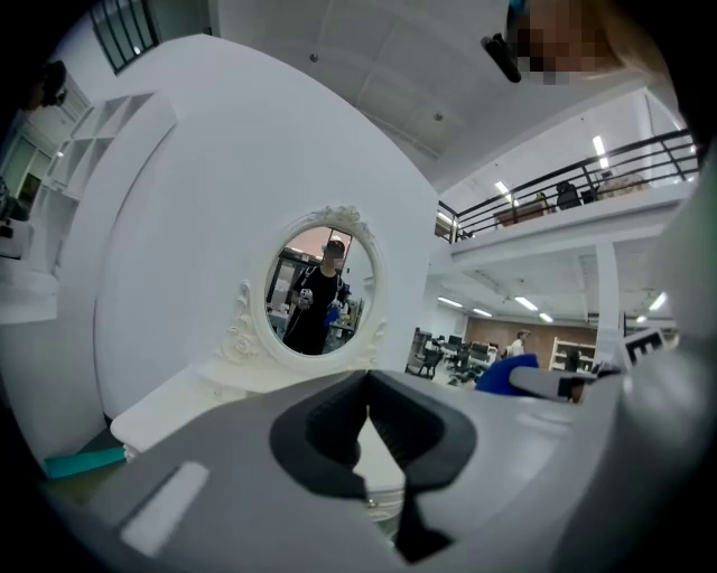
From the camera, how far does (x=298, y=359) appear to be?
62.5cm

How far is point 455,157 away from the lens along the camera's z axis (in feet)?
11.046

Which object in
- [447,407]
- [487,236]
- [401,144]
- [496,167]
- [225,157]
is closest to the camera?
[447,407]

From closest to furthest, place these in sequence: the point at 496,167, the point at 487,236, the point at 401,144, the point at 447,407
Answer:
1. the point at 447,407
2. the point at 487,236
3. the point at 496,167
4. the point at 401,144

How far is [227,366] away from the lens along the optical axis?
52.3cm

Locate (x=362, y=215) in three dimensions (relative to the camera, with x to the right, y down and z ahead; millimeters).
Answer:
(-4, -341, 764)

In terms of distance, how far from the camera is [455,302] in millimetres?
4365

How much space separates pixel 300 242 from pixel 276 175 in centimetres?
34.1

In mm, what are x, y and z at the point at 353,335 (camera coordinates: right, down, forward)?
(-44, 218, 746)

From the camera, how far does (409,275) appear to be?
85.5 centimetres

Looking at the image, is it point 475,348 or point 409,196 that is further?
point 475,348

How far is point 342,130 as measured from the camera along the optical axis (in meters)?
0.758

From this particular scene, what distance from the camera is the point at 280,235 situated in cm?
60.6

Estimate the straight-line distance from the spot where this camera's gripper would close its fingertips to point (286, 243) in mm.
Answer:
667

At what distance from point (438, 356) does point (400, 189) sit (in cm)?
344.9

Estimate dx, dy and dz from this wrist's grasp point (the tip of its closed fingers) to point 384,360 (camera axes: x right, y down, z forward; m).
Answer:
(0.096, 0.302, 0.660)

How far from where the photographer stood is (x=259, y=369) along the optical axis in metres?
0.568

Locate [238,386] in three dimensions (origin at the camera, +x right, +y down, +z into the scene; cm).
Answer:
(-43.7, 34.9, 46.1)

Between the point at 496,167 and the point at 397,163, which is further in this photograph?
the point at 496,167

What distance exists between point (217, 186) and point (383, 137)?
974 mm

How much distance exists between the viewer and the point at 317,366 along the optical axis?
647 millimetres

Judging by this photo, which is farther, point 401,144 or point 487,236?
point 401,144

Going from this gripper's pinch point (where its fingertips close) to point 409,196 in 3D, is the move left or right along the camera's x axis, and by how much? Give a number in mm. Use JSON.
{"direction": "right", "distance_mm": 259}

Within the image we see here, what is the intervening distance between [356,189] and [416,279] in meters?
0.550

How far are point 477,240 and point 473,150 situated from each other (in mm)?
2461

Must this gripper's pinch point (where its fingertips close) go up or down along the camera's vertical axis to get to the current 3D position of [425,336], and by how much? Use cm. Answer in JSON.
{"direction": "down", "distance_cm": 113.6}

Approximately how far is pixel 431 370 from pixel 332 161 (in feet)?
13.082
